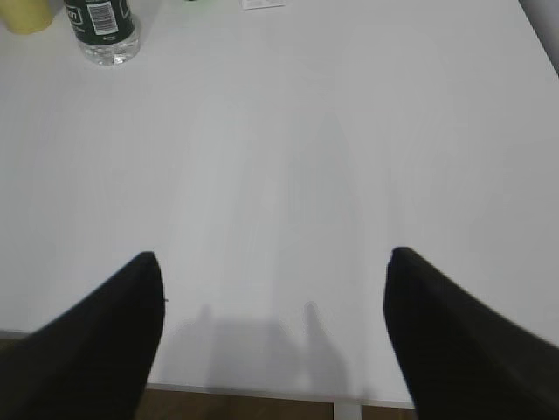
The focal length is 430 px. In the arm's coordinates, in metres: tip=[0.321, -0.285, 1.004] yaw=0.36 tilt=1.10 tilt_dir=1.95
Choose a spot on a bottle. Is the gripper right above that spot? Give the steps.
Bottle: pixel (106, 26)
Spot straight below the gripper: (280, 415)
Gap right in the image ≈ -0.152 m
Gap up in the image ≈ 0.309 m
Image right, in the arm's axes = (cos(yaw), sin(yaw)) = (cos(0.36), sin(0.36)) = (0.936, 0.352)
Image up, in the arm's axes = (-sin(yaw), cos(yaw)) = (-0.352, 0.936)
Move = gap right × image right + gap up × image up = -0.152 × (0.936, 0.352) + 0.309 × (-0.352, 0.936) = (-0.251, 0.236) m
New position = tip + move = (0.321, -0.285) + (-0.251, 0.236) = (0.070, -0.049) m
Length of the move = √((-0.251)² + 0.236²) = 0.345 m
Lined up (within 0.02 m)? 0.345 ≥ 0.02, so no
